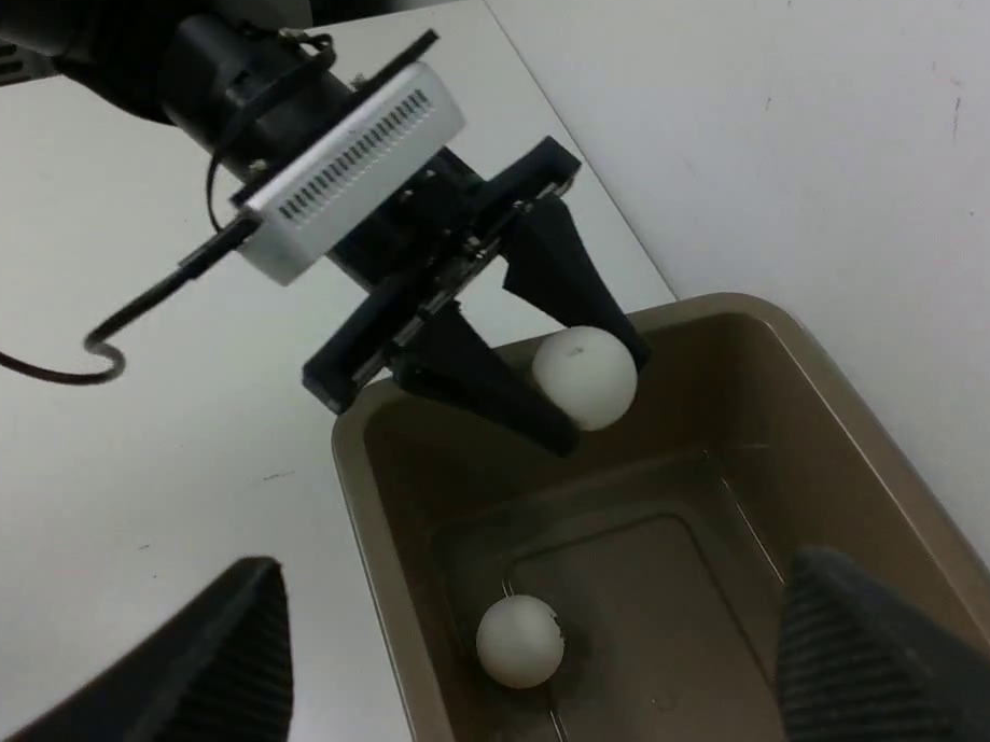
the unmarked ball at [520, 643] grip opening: 1.6 inches
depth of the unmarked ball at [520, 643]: 17.2 inches
